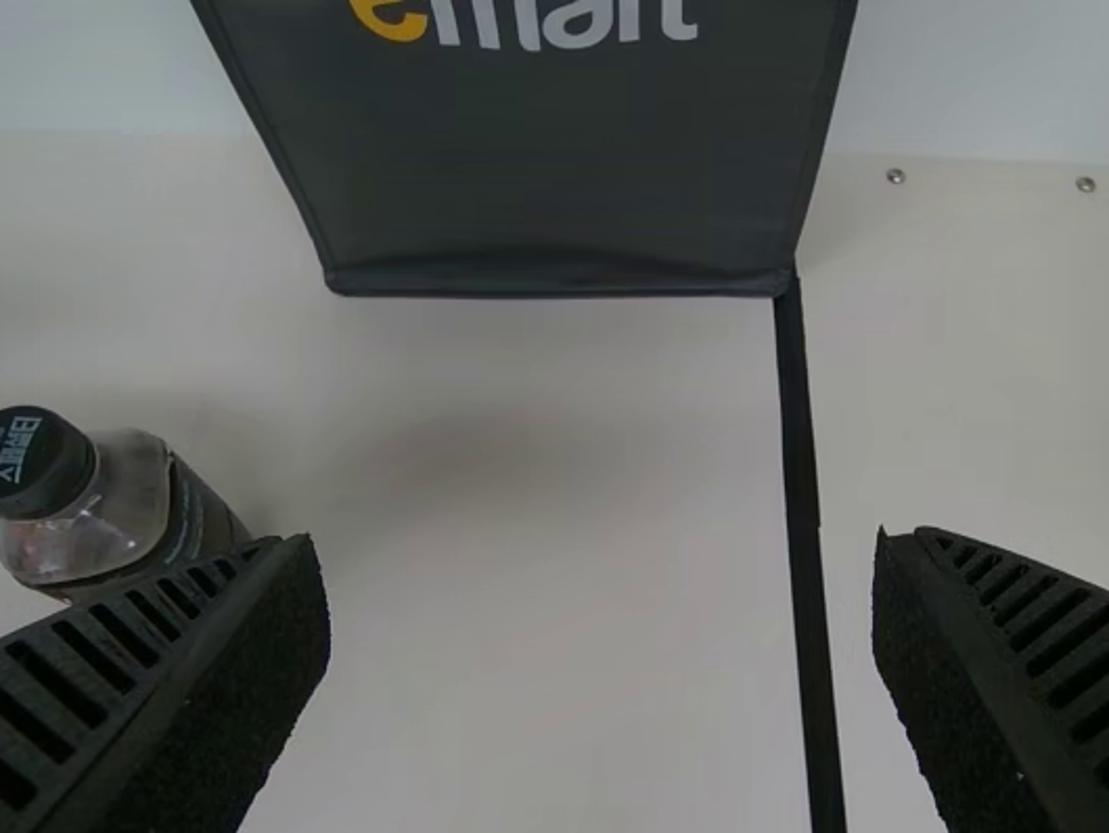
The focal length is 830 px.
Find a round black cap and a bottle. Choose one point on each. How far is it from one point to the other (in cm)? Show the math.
Round black cap: at (40, 459), depth ≈ 28.9 cm
Bottle: at (101, 507), depth ≈ 31.6 cm
Offset across the image ≈ 1.8 cm
Depth offset = 31.6 − 28.9 = 2.7 cm
Distance = √(offset across the image² + depth offset²) = √(1.8² + 2.7²) = 3.2 cm
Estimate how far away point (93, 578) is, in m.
0.33
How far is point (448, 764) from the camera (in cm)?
41.1
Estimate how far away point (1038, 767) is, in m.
0.07
